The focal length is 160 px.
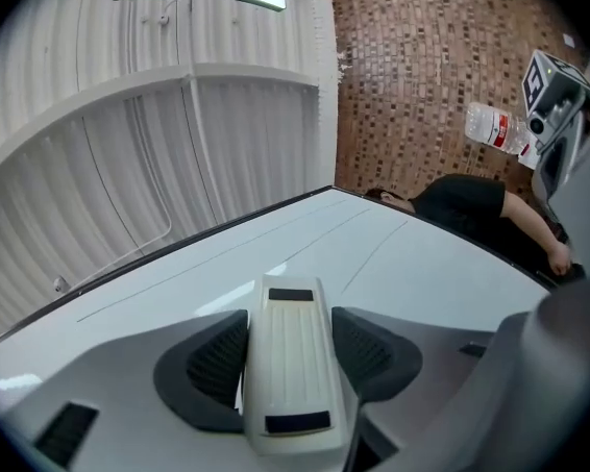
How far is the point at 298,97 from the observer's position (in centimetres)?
148.7

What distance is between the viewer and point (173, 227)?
1215mm

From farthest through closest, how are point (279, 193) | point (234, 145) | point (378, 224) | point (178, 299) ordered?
point (279, 193), point (234, 145), point (378, 224), point (178, 299)

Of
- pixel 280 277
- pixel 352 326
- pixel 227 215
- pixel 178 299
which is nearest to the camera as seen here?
pixel 352 326

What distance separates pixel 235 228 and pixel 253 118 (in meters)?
1.609

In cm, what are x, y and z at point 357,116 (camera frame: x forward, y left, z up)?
(130.9, -64.1, 121.7)

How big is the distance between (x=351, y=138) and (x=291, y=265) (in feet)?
5.963

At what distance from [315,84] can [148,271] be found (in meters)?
2.148

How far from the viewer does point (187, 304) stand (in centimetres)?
13.7

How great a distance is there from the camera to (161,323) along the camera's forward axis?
13.0 cm

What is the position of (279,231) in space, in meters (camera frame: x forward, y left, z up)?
(0.204, 0.020, 0.005)

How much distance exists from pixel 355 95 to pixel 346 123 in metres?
0.311

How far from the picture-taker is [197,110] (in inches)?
30.43

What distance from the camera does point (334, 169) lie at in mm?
1813

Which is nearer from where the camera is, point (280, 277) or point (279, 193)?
point (280, 277)

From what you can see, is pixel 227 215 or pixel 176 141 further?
pixel 227 215

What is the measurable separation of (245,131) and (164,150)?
757 mm

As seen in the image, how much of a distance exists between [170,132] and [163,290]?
1364 mm

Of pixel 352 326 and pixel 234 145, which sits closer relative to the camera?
pixel 352 326

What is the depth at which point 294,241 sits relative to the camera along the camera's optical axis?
0.187 metres

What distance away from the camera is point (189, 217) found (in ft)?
4.236

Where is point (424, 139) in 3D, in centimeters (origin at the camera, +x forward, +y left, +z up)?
(100.8, -113.5, 82.9)

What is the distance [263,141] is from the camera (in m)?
1.492
